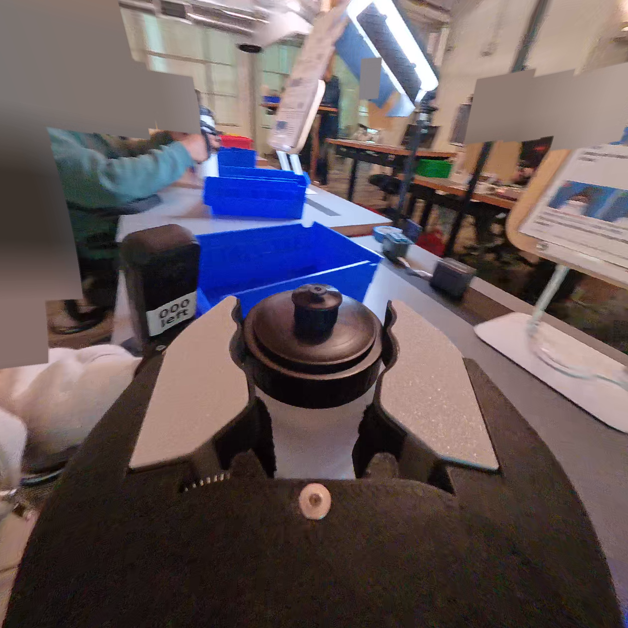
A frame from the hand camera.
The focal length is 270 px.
Tell me the depth offset from the point at (444, 359) to the point at (336, 420).
roughly 0.198 m
What's the distance from my viewpoint to the raised spout seen at (316, 310)?
roughly 0.107 m
Which would the camera see as farther away: the point at (239, 168) or the blue bin seen at (288, 259)?
the point at (239, 168)
Give the depth of the point at (111, 422) relative to the camera.
roughly 0.068 m
Camera-to-point at (177, 11) range?
roughly 5.023 m
